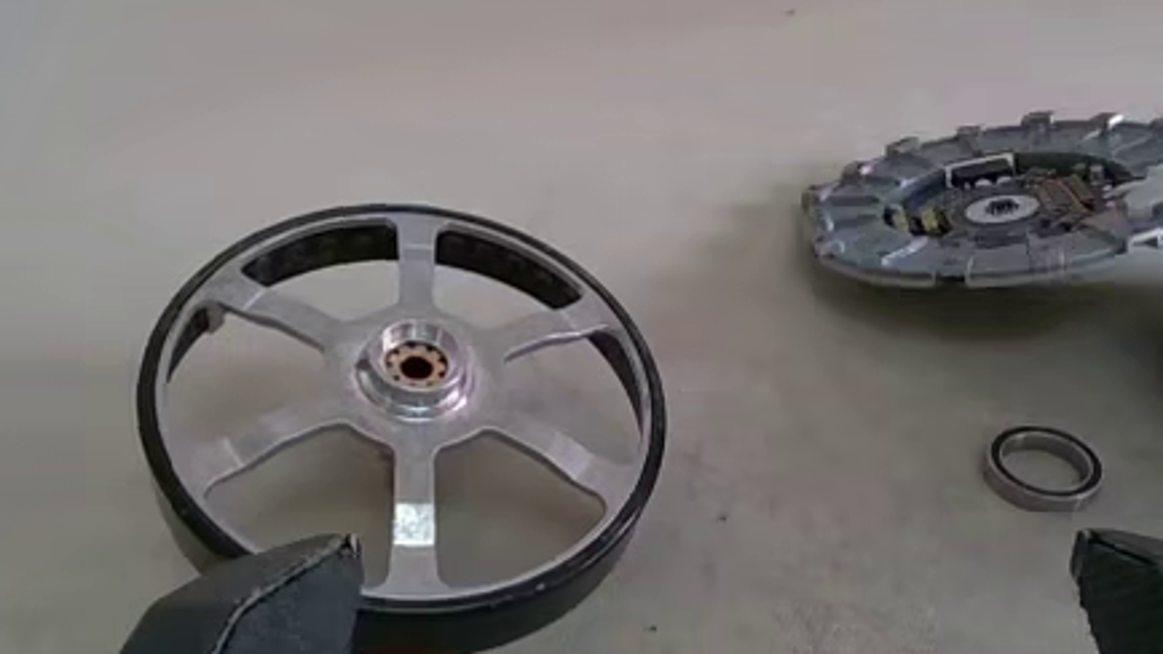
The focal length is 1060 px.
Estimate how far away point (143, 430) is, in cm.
14.7
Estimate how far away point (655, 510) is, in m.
0.17
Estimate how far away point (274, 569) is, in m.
0.09
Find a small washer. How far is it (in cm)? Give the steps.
Pixel: (1033, 435)
Edge pixels: (984, 469), (1100, 469)
Size in pixels = 1100 − 984 = 116 px
Actual size ≈ 2.1 cm
Distance = focal length × actual size / size in pixels = 1060 × 2.1 / 116 = 19.2 cm
